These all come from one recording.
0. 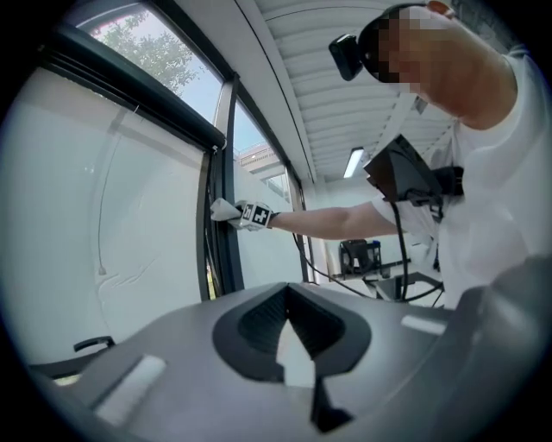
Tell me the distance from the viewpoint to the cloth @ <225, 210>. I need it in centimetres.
The camera is 39.6 centimetres from the cloth @ <225, 210>.
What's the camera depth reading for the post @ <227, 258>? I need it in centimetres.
That's 40.5 centimetres.
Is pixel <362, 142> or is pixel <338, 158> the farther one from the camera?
Pixel <338, 158> is farther.
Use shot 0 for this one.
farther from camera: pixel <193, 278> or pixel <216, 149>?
Pixel <216, 149>, it's more distant.
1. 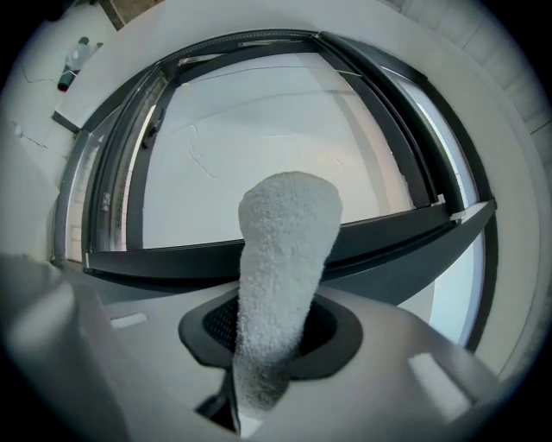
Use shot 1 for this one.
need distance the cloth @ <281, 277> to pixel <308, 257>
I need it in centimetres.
It's about 1.9 centimetres.
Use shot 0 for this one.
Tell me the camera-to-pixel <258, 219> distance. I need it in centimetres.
40.2 centimetres or so.
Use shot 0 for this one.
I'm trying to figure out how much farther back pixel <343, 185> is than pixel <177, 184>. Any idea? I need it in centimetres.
214.3 centimetres, approximately.
